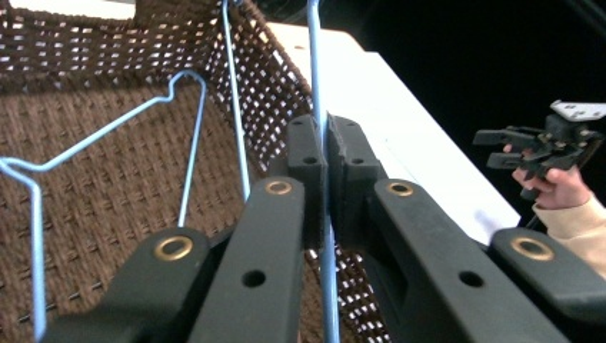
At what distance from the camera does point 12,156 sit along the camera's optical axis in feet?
0.730

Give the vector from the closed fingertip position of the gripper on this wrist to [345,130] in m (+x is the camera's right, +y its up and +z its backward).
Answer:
(0.010, 0.009, 0.001)

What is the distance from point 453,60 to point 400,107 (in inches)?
31.28

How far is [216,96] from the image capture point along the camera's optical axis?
1.186 ft

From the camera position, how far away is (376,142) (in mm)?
523

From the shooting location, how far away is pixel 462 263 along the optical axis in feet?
0.178

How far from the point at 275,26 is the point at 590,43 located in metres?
1.057

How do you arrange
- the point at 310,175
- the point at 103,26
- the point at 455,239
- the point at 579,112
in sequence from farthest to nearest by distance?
1. the point at 579,112
2. the point at 103,26
3. the point at 310,175
4. the point at 455,239

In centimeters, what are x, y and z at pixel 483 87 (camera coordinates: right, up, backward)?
(70.1, 32.5, -119.5)

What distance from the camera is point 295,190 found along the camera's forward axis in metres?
0.078

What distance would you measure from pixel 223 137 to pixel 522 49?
122.5cm

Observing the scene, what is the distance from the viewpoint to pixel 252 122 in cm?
33.0

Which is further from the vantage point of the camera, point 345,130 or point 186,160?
point 186,160

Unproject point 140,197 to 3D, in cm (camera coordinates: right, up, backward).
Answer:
(-13.4, -2.2, -25.5)

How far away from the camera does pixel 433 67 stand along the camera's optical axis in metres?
1.327

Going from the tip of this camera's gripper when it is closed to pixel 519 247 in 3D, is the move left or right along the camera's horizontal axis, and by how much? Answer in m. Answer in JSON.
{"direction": "right", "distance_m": 0.038}

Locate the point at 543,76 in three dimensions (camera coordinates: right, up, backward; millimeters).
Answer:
(839, 332, -1071)

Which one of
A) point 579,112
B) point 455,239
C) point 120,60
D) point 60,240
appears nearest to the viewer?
point 455,239

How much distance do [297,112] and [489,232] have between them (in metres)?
0.463

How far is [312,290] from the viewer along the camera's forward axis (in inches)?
11.40

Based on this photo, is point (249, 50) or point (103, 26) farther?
point (249, 50)

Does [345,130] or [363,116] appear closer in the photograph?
[345,130]

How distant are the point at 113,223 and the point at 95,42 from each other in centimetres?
15.9

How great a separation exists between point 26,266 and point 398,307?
23.2 centimetres

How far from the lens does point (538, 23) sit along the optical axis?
1.067 meters

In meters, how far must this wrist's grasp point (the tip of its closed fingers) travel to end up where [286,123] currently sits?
0.193

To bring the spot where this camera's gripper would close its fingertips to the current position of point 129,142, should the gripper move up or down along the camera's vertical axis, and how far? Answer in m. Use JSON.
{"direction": "up", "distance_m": 0.022}
